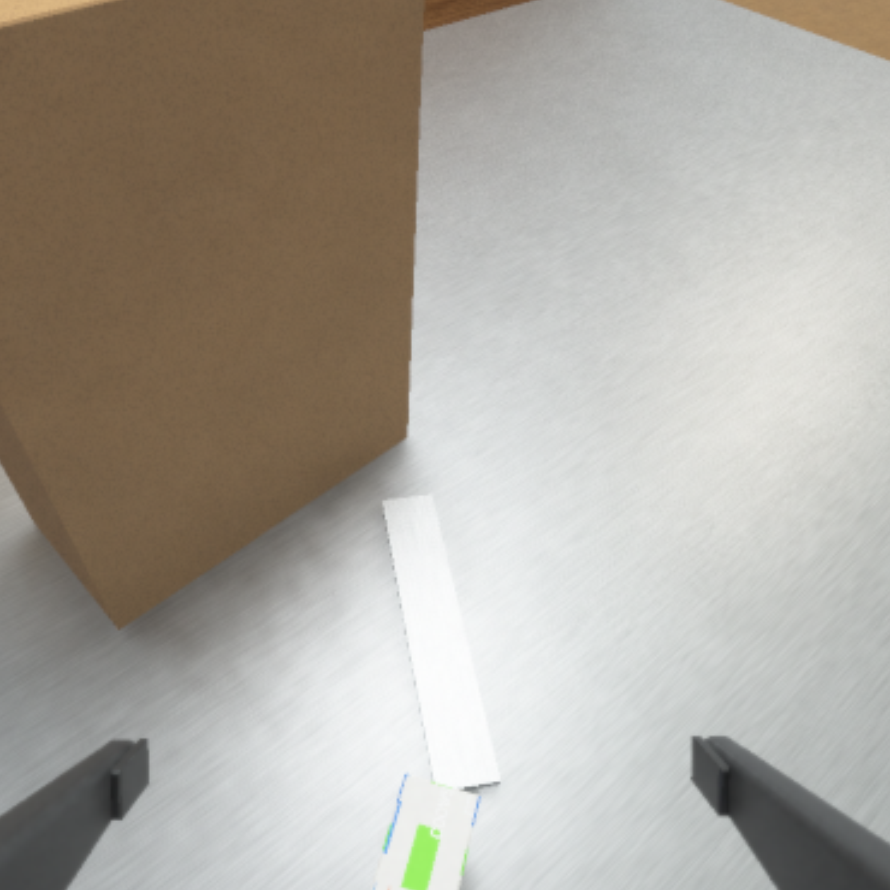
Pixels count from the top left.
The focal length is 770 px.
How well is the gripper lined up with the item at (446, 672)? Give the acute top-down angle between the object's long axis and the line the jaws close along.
80°

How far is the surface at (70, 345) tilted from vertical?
0°

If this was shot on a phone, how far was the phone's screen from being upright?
47°

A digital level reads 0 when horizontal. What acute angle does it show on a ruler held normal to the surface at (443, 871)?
90°

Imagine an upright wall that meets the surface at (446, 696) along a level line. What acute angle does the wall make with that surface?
90°

